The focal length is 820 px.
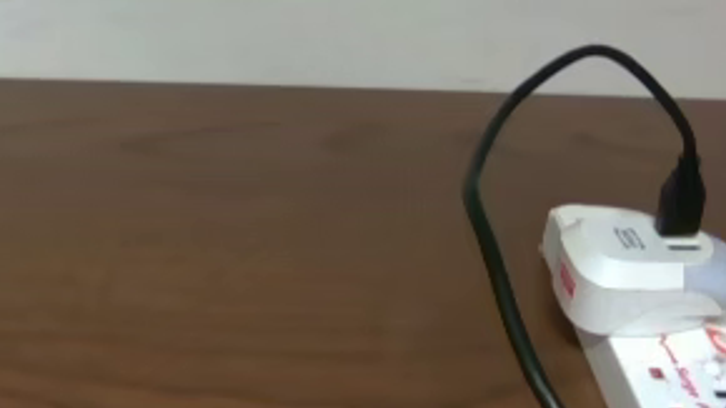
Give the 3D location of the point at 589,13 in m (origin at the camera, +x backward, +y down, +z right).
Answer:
(-0.583, -0.132, 0.155)

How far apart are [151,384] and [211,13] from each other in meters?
0.314

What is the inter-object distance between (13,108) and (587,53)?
1.307 ft

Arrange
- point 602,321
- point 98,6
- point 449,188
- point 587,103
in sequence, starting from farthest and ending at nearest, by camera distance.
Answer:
point 587,103 → point 98,6 → point 449,188 → point 602,321

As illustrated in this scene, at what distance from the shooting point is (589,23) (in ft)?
1.924

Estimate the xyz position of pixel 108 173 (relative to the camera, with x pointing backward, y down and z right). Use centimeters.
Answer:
(-46.8, -1.8, -15.1)

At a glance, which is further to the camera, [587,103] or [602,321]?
[587,103]

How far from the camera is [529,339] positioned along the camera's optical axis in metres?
0.375

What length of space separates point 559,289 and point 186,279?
0.567ft

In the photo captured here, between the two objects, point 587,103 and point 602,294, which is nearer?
point 602,294

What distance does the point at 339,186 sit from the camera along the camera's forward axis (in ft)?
1.560

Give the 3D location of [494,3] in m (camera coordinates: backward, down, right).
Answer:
(-0.576, -0.139, 0.089)

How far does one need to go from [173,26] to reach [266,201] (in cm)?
18.5

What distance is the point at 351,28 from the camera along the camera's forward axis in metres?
0.575

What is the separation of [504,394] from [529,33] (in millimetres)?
320

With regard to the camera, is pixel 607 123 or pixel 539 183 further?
pixel 607 123

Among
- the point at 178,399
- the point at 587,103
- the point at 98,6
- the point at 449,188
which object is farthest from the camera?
the point at 587,103

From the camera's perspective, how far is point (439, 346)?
1.197 feet

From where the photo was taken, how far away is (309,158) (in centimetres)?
50.2

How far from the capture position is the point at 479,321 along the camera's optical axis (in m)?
0.383

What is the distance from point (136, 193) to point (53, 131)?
0.318ft

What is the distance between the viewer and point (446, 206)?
46.6 cm

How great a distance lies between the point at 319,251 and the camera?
420mm
